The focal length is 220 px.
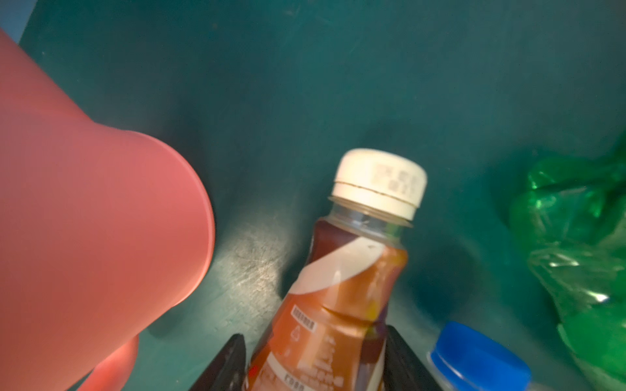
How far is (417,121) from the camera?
10.4cm

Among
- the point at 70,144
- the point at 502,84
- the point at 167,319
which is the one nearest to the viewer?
the point at 70,144

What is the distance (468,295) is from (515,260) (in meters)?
0.03

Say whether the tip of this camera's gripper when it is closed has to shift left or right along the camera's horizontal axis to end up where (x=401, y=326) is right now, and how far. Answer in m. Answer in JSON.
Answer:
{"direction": "right", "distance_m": 0.051}

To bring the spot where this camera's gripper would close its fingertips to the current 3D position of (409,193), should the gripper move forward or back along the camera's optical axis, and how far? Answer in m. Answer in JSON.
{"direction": "back", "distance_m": 0.022}

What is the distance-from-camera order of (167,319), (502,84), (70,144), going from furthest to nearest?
(167,319) > (502,84) > (70,144)

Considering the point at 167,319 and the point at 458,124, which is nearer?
the point at 458,124

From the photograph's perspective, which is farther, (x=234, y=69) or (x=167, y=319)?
(x=167, y=319)

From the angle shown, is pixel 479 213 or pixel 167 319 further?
pixel 167 319

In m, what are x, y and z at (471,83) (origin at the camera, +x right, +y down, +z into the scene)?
(0.074, -0.054, 0.099)

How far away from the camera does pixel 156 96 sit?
0.12 metres

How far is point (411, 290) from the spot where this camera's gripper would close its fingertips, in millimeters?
60

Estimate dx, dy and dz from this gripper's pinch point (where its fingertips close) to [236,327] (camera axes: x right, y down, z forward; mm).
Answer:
(-42, 15, 35)

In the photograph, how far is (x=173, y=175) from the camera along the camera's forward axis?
10.3cm

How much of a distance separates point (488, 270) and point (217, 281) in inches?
5.69

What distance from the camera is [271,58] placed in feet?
0.35

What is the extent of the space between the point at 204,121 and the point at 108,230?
0.223 ft

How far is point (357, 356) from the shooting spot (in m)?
0.07

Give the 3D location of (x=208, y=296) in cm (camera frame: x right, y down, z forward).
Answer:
(-5.9, 4.8, 12.9)

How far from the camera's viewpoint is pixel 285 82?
10.8 centimetres

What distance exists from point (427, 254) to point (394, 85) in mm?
80

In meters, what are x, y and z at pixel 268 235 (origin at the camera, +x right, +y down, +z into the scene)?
(-0.022, 0.013, 0.120)

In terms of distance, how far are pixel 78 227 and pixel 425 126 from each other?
0.439 feet

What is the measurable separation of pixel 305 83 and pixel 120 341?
12.6cm

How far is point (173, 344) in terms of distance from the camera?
13.6cm

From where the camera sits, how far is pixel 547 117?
0.10m

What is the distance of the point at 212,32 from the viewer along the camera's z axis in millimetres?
108
